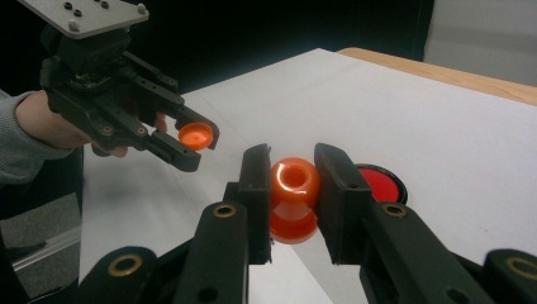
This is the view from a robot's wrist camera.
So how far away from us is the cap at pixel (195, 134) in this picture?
Its depth is about 21.7cm.
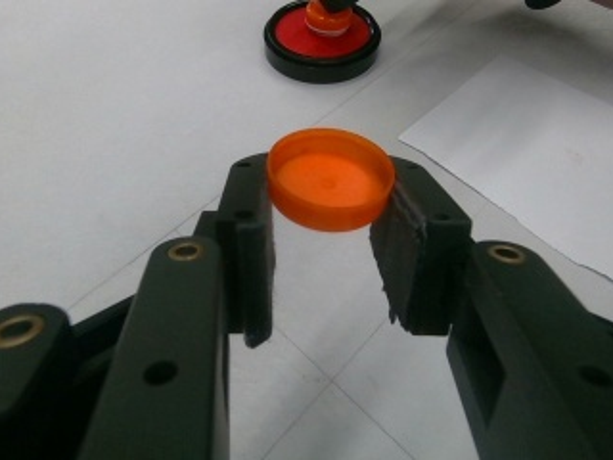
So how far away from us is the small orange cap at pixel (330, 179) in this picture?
Its depth is about 10.5cm.
